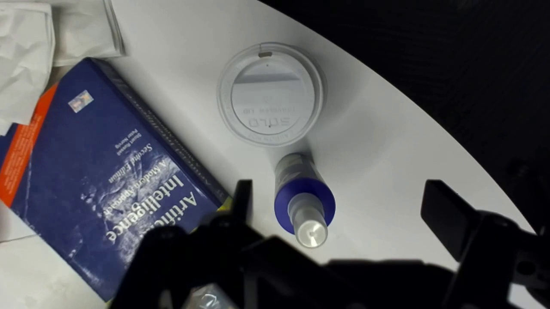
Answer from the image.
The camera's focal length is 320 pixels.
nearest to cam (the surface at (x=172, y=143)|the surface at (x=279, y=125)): the surface at (x=279, y=125)
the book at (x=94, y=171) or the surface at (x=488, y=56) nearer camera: the book at (x=94, y=171)
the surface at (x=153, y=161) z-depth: 34.2 cm
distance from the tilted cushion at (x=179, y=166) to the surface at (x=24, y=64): can't see any tilted cushion
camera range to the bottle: 22.8 cm
